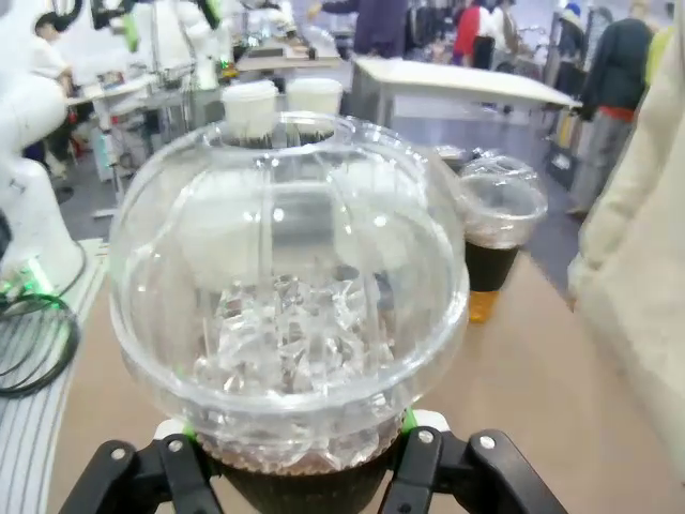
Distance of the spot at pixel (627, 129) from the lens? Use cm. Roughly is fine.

196

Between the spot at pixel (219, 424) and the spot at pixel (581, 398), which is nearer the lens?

spot at pixel (219, 424)

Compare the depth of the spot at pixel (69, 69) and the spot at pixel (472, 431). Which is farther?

spot at pixel (69, 69)

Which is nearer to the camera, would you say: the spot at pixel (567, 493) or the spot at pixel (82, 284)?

spot at pixel (567, 493)

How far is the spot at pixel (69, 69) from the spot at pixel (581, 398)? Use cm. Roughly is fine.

244

